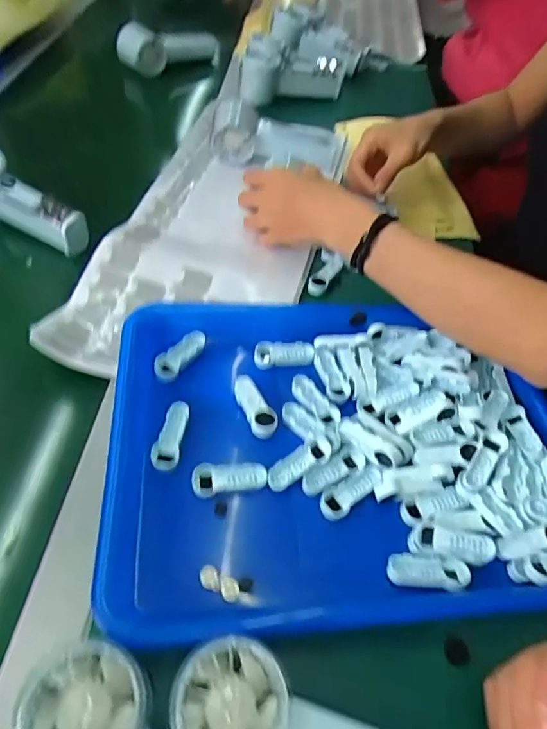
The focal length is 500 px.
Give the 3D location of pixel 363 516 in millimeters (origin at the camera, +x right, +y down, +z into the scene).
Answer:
(62, 105, 344)

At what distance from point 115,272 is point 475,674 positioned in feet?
1.35

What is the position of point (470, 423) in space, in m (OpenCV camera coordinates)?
(0.147, 0.044, 0.371)

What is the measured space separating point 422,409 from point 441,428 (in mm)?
20

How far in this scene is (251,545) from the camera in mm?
323

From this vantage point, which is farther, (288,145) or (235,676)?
(288,145)

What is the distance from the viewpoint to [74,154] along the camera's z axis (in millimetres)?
1191

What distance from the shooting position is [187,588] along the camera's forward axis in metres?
0.30

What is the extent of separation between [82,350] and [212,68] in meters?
0.58

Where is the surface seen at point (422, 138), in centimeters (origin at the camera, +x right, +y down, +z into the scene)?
(16.3, -24.8, 54.6)

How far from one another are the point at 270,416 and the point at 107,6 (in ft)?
3.95

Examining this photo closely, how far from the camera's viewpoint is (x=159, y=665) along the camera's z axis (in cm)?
28.4

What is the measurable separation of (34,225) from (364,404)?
35.8 cm

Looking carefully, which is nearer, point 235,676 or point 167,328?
point 235,676

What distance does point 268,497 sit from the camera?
0.34 metres

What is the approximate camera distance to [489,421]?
38.3 cm

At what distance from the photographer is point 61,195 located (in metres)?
1.33

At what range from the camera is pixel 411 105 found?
0.96 metres

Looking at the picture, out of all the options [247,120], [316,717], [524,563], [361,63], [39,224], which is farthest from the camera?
[361,63]

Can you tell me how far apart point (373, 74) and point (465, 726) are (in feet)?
2.87

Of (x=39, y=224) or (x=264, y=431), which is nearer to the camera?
(x=264, y=431)

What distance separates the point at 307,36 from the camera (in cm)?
72.3

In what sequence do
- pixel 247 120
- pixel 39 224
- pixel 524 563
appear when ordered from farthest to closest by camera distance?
pixel 247 120, pixel 39 224, pixel 524 563
